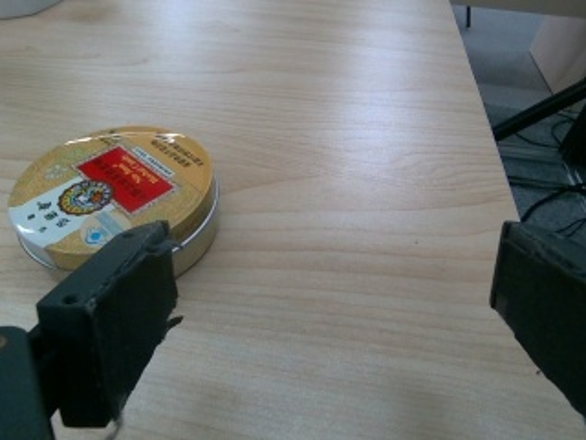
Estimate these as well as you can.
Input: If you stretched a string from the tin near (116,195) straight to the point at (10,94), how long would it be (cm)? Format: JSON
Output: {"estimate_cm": 15.3}
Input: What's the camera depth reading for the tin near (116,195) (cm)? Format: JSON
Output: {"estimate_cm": 13.9}
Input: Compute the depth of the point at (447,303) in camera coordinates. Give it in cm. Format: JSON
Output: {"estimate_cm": 13.9}
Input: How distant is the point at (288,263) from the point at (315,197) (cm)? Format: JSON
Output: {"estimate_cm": 3.9}
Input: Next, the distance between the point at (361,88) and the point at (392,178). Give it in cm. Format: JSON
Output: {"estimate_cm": 8.6}
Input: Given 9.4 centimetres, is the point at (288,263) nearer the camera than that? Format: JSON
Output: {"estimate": false}
